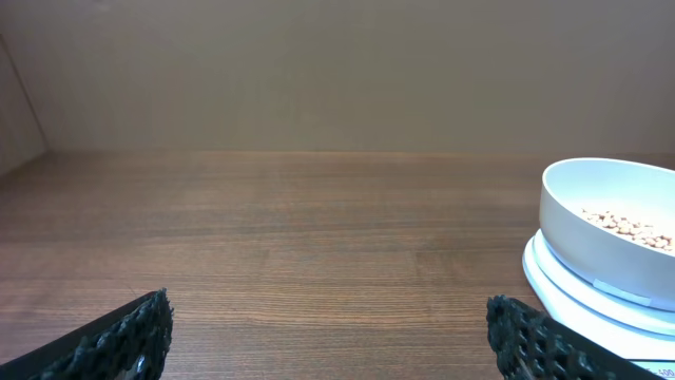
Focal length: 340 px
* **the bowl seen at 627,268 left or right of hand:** right
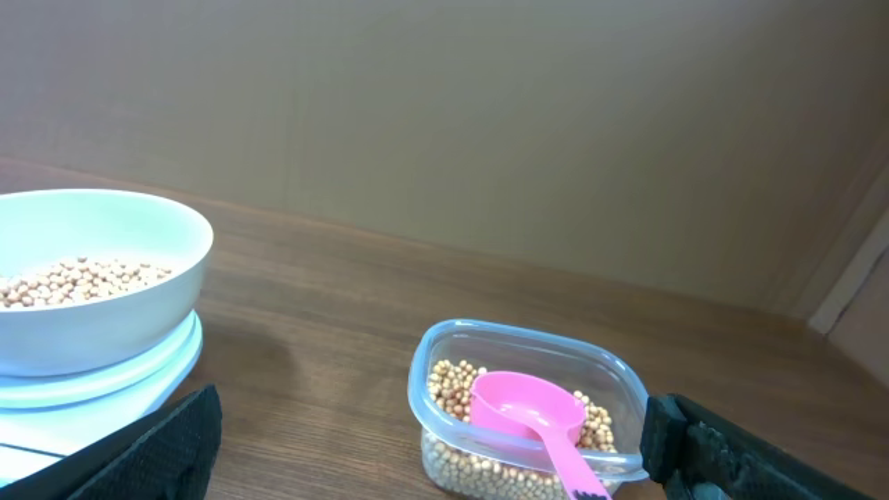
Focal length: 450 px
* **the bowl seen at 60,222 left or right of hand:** left
